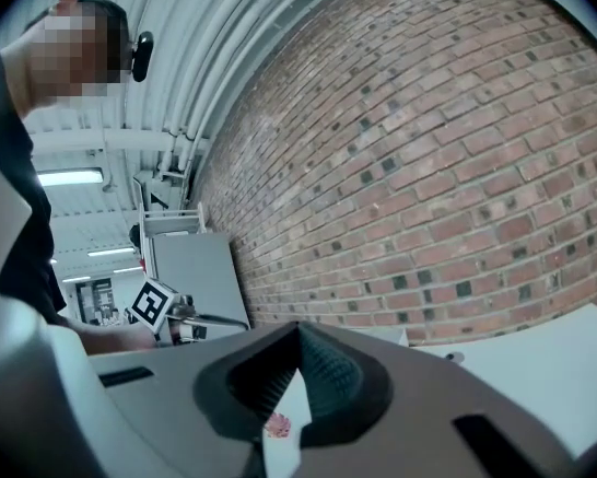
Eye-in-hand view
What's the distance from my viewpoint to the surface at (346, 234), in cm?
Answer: Approx. 57.1cm
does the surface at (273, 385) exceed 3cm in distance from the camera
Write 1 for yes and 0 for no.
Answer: 1
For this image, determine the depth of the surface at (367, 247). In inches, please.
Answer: Approx. 20.4in
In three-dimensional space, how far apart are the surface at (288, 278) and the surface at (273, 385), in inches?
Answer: Approx. 29.3in
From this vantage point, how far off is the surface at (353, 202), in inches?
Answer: Approx. 21.2in
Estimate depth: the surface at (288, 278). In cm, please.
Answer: Approx. 81.0cm
